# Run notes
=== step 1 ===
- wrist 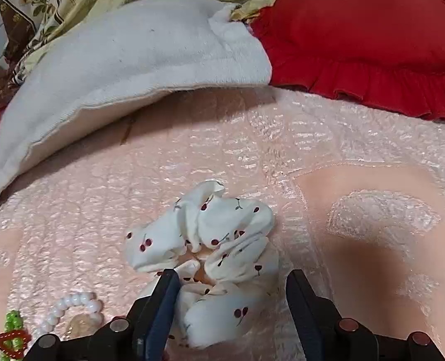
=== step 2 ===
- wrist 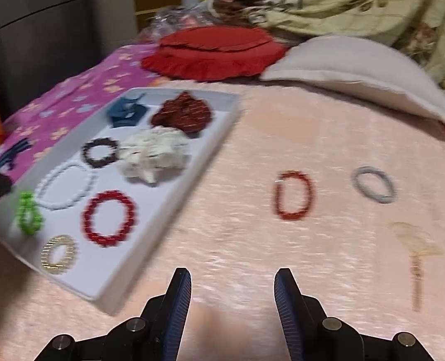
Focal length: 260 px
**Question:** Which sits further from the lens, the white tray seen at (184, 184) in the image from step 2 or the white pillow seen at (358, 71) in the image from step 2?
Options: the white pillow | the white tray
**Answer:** the white pillow

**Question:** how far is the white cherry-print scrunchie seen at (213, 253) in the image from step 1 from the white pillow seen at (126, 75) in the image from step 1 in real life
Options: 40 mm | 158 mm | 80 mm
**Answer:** 158 mm

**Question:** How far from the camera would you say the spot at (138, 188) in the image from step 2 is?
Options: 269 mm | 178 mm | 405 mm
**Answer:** 269 mm

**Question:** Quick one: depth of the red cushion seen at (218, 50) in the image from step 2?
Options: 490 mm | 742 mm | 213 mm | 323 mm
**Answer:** 490 mm

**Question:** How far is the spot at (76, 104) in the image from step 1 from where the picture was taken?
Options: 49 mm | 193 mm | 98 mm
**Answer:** 193 mm

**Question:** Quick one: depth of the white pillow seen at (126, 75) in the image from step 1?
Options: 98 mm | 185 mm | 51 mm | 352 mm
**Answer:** 185 mm

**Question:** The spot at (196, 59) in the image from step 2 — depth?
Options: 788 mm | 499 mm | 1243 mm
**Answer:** 499 mm

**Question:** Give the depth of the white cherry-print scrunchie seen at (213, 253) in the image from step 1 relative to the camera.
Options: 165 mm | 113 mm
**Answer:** 113 mm

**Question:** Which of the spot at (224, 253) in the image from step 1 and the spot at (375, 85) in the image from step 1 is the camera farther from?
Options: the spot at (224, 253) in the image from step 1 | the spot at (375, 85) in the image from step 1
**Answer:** the spot at (375, 85) in the image from step 1

